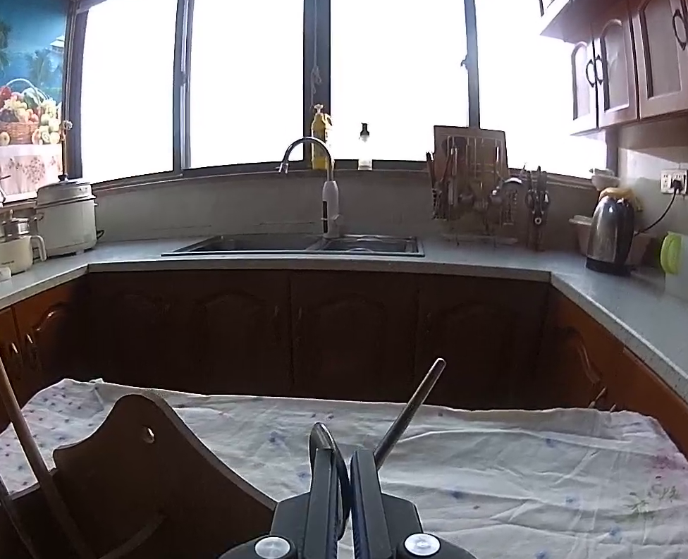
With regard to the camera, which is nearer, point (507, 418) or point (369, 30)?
point (507, 418)

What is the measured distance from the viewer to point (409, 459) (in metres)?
0.382

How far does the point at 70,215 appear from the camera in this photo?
4.834 feet

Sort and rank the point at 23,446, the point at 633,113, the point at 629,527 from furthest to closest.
the point at 633,113, the point at 629,527, the point at 23,446

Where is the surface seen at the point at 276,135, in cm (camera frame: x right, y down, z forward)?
(-29.4, -65.1, 185.9)

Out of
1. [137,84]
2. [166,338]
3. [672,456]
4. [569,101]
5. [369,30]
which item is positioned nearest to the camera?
[672,456]

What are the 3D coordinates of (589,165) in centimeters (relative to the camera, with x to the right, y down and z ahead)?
(106.8, -54.1, 165.1)

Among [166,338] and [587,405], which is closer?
[587,405]

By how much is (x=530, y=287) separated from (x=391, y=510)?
44.01 inches

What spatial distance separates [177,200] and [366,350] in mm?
1172

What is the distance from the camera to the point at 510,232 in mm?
1452

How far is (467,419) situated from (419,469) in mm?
95

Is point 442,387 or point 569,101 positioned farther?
point 569,101

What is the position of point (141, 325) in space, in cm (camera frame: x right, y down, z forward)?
(-65.1, 13.1, 128.6)

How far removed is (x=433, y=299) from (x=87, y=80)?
213.9 cm

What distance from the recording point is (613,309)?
729 mm

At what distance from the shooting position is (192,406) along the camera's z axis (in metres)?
0.462

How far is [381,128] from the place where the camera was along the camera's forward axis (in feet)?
5.825

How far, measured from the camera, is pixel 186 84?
72.69 inches

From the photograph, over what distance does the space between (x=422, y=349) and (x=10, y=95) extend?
6.884ft

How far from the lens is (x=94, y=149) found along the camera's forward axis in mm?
1970

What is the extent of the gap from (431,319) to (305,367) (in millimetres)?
392

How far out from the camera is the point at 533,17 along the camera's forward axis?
1537 mm
